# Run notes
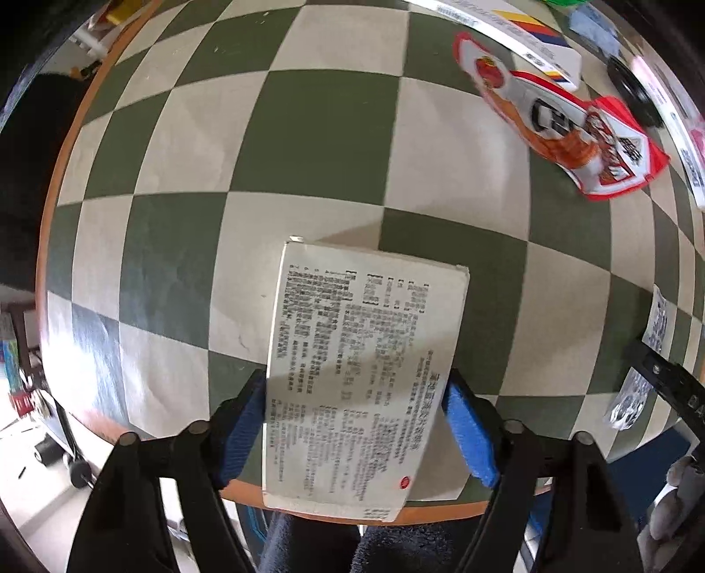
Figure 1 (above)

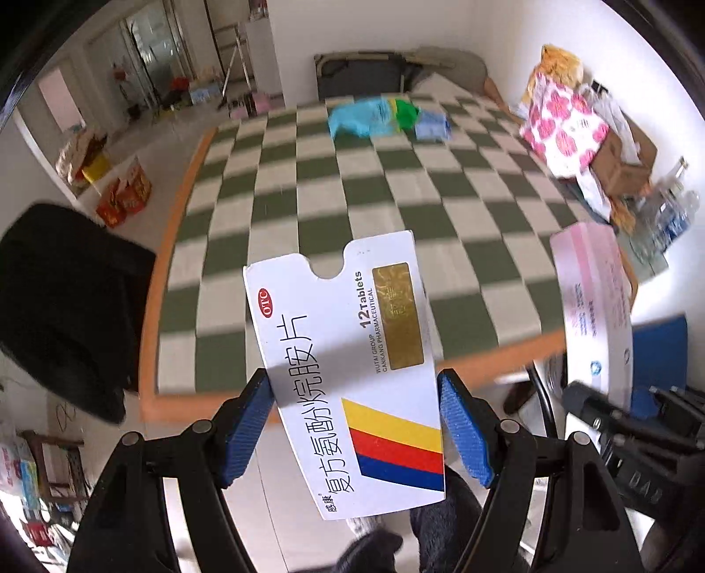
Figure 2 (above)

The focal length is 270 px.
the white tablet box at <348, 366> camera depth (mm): 111
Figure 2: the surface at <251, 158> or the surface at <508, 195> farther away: surface at <251, 158>
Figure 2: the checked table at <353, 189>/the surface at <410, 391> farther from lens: checked table at <353, 189>
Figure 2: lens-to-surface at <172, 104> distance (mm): 2344
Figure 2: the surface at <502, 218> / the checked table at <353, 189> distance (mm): 257
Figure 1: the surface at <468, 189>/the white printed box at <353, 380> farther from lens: surface at <468, 189>
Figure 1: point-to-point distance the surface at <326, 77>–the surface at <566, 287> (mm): 217
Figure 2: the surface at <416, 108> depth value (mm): 479
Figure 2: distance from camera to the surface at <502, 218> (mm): 392
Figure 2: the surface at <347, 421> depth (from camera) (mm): 111
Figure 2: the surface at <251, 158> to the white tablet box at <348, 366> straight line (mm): 538
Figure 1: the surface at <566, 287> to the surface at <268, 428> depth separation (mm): 44
